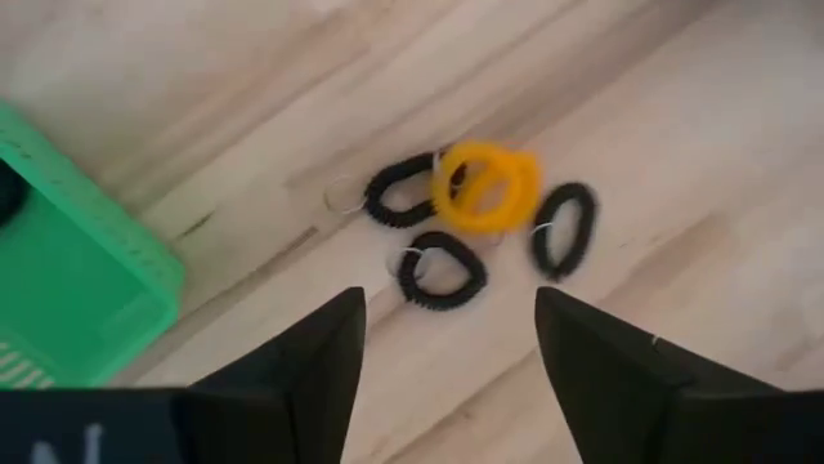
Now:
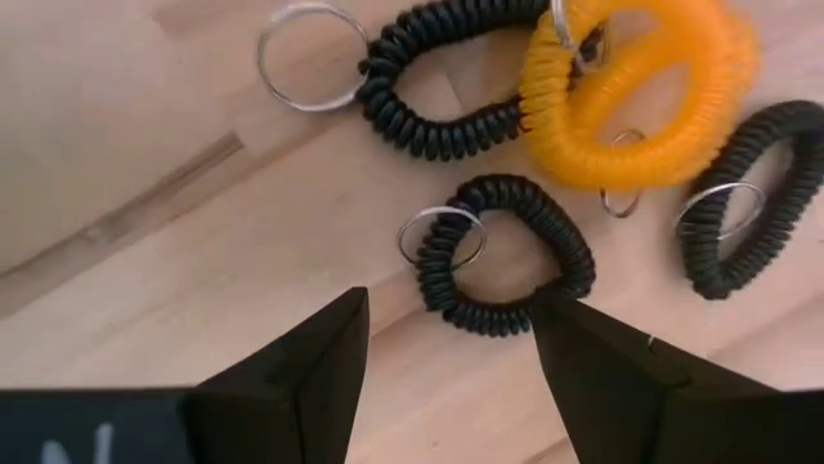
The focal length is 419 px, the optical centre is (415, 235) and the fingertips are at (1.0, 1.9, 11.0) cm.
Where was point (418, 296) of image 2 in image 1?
[401, 294]
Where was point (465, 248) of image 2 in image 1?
[420, 267]
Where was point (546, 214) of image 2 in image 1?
[458, 247]
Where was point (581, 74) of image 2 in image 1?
[457, 189]
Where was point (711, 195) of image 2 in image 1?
[539, 230]
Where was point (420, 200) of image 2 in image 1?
[396, 246]
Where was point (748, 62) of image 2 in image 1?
[535, 172]
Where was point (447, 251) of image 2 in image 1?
[411, 270]
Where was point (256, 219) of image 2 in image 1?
[325, 262]
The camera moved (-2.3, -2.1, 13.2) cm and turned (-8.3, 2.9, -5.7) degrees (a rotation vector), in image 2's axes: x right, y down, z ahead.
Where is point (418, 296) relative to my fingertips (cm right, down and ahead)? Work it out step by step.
In image 1: (401, 294)
Lens distortion: small
Corrected for the turn = (401, 294) rotated by (8.3, -2.9, 5.7) degrees = (377, 230)
Parallax in y = 230 - 296 = -66 px
Pixels from centre = 230 - 235 = -5 px
Depth = (focal length * move down - pixels from centre * move ahead) / parallax = (419 * (-2.1) - (-5) * 13.2) / (-66) = (-879.9 - (-66)) / (-66) = -813.9 / (-66) = 12.3 cm
Right of the camera = (x - centre x) * depth / focal length = (418 - 415) * 12.3 / 419 = 0.1 cm
Down from the camera = (y - centre y) * depth / focal length = (296 - 235) * 12.3 / 419 = 1.8 cm
Offset = (right, down, depth) - fingertips = (0.1, 1.8, 12.3) - (1.0, 1.9, 11.0) = (-0.9, -0.1, 1.3) cm
Between the fingers? maybe
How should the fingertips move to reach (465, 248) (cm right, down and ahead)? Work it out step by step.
In image 1: (420, 267)
Lens distortion: small
Corrected for the turn = (420, 267) rotated by (8.3, -2.9, 5.7) degrees = (399, 206)
Parallax in x = 399 - 465 = -66 px
Pixels from centre = 399 - 415 = -16 px
Depth = (focal length * move right - pixels from centre * move ahead) / parallax = (419 * (-2.3) - (-16) * 13.2) / (-66) = (-963.7 - (-211.2)) / (-66) = -752.5 / (-66) = 11.4 cm
Right of the camera = (x - centre x) * depth / focal length = (465 - 415) * 11.4 / 419 = 1.4 cm
Down from the camera = (y - centre y) * depth / focal length = (248 - 235) * 11.4 / 419 = 0.4 cm
Offset = (right, down, depth) - fingertips = (1.4, 0.4, 11.4) - (1.0, 1.9, 11.0) = (0.4, -1.5, 0.4) cm
Between the fingers? maybe
